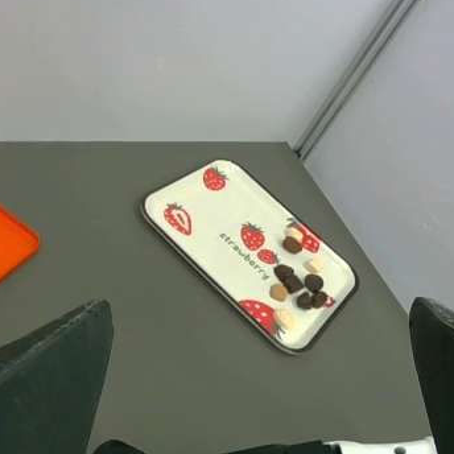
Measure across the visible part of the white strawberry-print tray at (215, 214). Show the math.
True span ≈ 35.3 cm
Edge pixels: (181, 178), (329, 321)
Apparent span = √((329 - 181)² + (321 - 178)²) = 206 px
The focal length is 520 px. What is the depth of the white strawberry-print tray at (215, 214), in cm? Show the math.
Depth = focal length × true span / apparent span = 520 × 35.3 / 206 = 89.1 cm
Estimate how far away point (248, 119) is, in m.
1.027
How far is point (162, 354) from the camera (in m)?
0.675
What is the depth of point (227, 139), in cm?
104.4
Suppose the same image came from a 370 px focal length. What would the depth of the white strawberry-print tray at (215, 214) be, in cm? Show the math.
Depth = focal length × true span / apparent span = 370 × 35.3 / 206 = 63.4 cm
